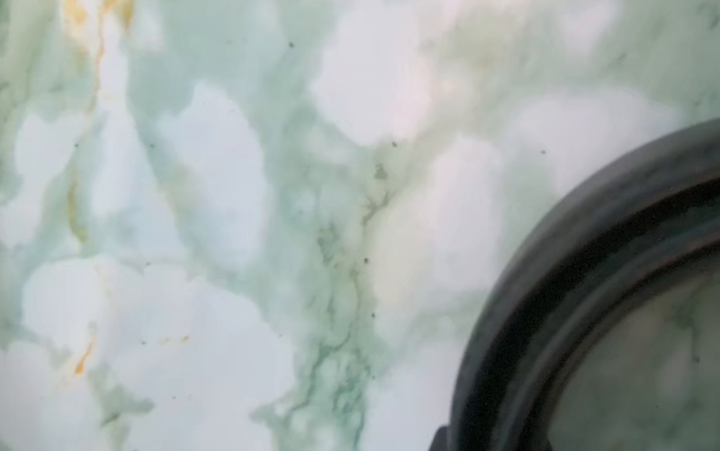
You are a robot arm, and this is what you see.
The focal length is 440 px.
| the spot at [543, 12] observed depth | 73 mm. |
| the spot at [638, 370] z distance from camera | 78 mm. |
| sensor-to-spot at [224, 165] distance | 110 mm. |
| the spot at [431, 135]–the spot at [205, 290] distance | 66 mm. |
